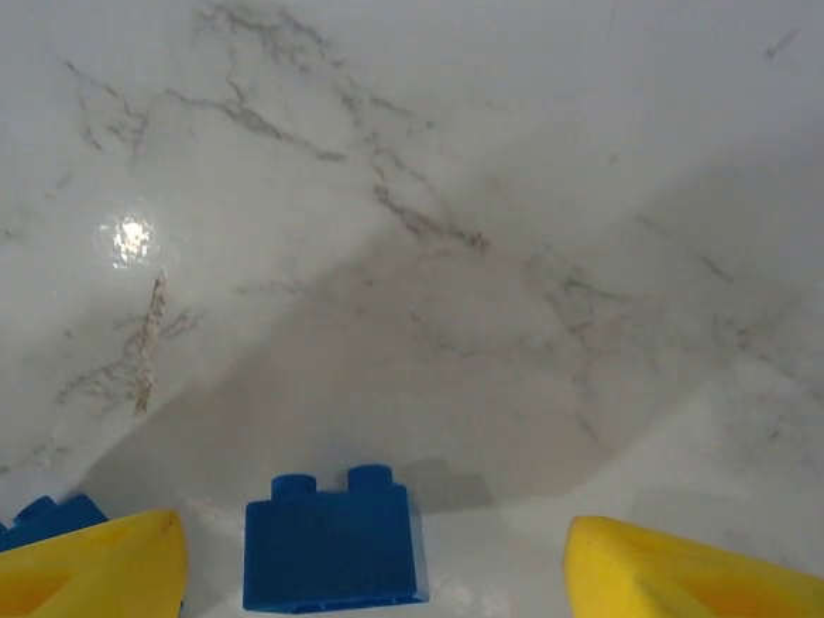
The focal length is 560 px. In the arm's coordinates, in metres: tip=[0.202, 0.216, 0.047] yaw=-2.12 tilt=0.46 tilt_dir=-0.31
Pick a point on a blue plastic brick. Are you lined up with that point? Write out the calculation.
Blue plastic brick: at (323, 550)
Where the gripper would land: (381, 526)
Gap right in the image ≈ -0.011 m
Gap up in the image ≈ -0.005 m
Image right, in the arm's axes = (cos(yaw), sin(yaw)) = (cos(-2.12), sin(-2.12)) = (-0.522, -0.853)
Image up, in the arm's axes = (-sin(yaw), cos(yaw)) = (0.853, -0.522)
Move = gap right × image right + gap up × image up = -0.011 × (-0.522, -0.853) + (-0.005) × (0.853, -0.522) = (0.001, 0.012) m
New position = tip + move = (0.202, 0.216) + (0.001, 0.012) = (0.203, 0.228) m
Distance to move = √(0.001² + 0.012²) = 0.012 m
Lined up (within 0.02 m)? 0.012 < 0.02, so yes
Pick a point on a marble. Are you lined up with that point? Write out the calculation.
Marble: at (487, 243)
Where the gripper would land: (381, 526)
Gap right in the image ≈ 0.021 m
Gap up in the image ≈ 0.056 m
Image right, in the arm's axes = (cos(yaw), sin(yaw)) = (cos(-2.12), sin(-2.12)) = (-0.522, -0.853)
Image up, in the arm's axes = (-sin(yaw), cos(yaw)) = (0.853, -0.522)
Move = gap right × image right + gap up × image up = 0.021 × (-0.522, -0.853) + 0.056 × (0.853, -0.522) = (0.037, -0.047) m
New position = tip + move = (0.202, 0.216) + (0.037, -0.047) = (0.239, 0.169) m
Distance to move = √(0.037² + (-0.047)²) = 0.060 m
Lined up (within 0.02 m)? 0.060 ≥ 0.02, so no
